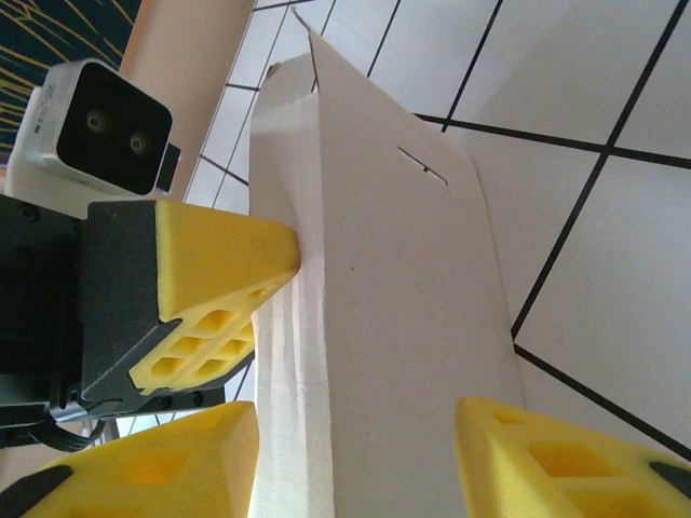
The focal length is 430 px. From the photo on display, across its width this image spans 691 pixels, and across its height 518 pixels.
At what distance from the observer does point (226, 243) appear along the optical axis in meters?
0.113

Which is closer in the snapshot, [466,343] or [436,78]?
[466,343]

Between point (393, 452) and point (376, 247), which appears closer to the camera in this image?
point (393, 452)

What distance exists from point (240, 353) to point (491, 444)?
95mm

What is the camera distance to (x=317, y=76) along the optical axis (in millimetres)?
140

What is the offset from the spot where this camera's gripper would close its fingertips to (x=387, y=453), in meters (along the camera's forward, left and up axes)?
(0.017, -0.009, -0.015)

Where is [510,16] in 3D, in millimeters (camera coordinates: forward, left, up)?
(246, -96, 144)

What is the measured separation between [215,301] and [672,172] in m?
0.183

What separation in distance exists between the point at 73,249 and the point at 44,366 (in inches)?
1.48

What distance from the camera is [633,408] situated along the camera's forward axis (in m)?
0.165

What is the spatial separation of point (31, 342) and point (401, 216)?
12.5 cm

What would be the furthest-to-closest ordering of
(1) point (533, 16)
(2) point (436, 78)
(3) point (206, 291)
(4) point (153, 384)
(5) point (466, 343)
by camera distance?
(2) point (436, 78)
(1) point (533, 16)
(5) point (466, 343)
(4) point (153, 384)
(3) point (206, 291)

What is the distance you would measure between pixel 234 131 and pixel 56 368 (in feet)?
1.404

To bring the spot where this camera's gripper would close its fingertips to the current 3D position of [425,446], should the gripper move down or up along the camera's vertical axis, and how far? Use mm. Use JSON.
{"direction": "down", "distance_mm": 19}

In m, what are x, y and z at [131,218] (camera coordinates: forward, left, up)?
(0.115, 0.058, 0.012)

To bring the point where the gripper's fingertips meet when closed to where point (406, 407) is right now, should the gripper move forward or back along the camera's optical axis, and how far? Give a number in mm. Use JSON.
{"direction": "forward", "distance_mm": 30}

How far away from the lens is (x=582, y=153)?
7.86 inches

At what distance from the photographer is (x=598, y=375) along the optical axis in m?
0.176

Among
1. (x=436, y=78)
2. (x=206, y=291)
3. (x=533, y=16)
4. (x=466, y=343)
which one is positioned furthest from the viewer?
(x=436, y=78)

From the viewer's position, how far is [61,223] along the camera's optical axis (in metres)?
0.138

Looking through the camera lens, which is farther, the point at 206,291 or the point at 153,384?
the point at 153,384

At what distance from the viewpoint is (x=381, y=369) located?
0.119m

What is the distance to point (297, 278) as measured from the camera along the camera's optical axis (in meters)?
0.117

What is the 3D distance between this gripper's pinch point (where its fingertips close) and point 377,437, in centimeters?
2.0

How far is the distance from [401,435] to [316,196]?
70 millimetres

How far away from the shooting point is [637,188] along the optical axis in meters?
0.179

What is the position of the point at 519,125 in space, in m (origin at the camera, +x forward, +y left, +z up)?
(0.228, -0.094, 0.074)
